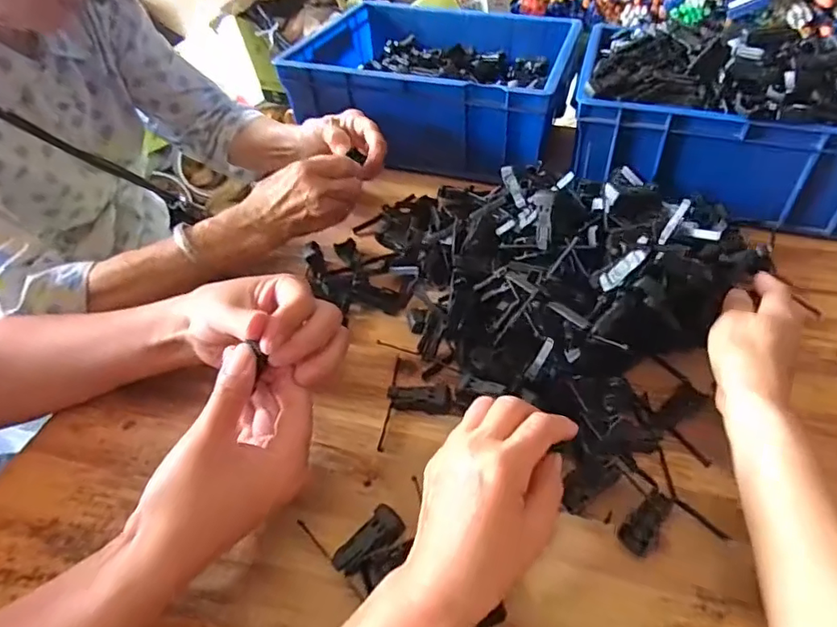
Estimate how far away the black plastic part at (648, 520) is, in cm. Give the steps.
Edge pixels: (667, 496), (627, 549)
True size ≈ 4.4 cm
Size in the image = √((667 - 627)² + (549 - 496)²) = 66 px
Focal length ≈ 530 px
Distance = focal length × true size / size in the image = 530 × 4.4 / 66 = 35.3 cm
